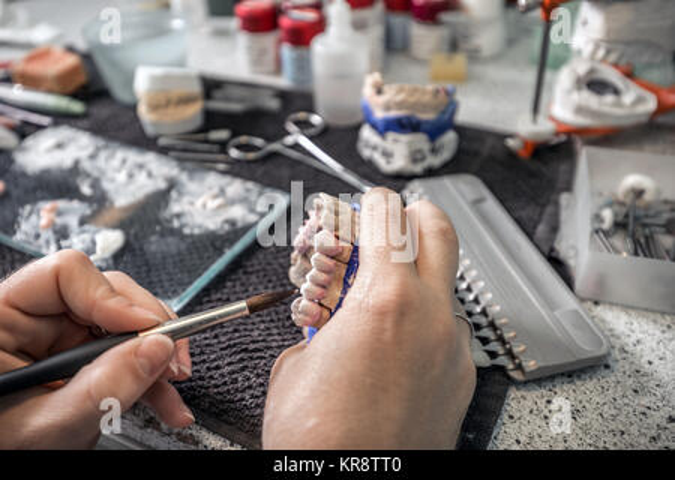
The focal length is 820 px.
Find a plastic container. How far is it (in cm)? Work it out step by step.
Pixel: (135, 48)
Edge pixels: (96, 63), (183, 27)
Apparent size = sqrt((183 - 96)^2 + (63 - 27)^2) = 94 px
True size ≈ 9.7 cm
Distance from the camera = focal length * true size / apparent size = 820 * 9.7 / 94 = 84.6 cm
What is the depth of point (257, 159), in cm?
76.5
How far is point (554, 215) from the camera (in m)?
0.684
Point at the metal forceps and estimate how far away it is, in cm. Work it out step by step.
Pixel: (297, 137)
Edge pixels: (233, 138), (372, 185)
Apparent size = sqrt((372 - 233)^2 + (185 - 138)^2) = 147 px
True size ≈ 14.0 cm
Distance from the camera = focal length * true size / apparent size = 820 * 14.0 / 147 = 78.1 cm
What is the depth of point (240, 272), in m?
0.653
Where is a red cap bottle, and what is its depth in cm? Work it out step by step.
Pixel: (300, 26)
Edge pixels: (281, 33), (323, 17)
Apparent size = sqrt((323 - 281)^2 + (33 - 17)^2) = 45 px
True size ≈ 4.5 cm
Distance from the camera = focal length * true size / apparent size = 820 * 4.5 / 45 = 82.0 cm
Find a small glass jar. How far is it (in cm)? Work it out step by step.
Pixel: (299, 44)
Edge pixels: (296, 86), (302, 8)
Apparent size = sqrt((302 - 296)^2 + (86 - 8)^2) = 78 px
True size ≈ 8.0 cm
Distance from the camera = focal length * true size / apparent size = 820 * 8.0 / 78 = 84.1 cm
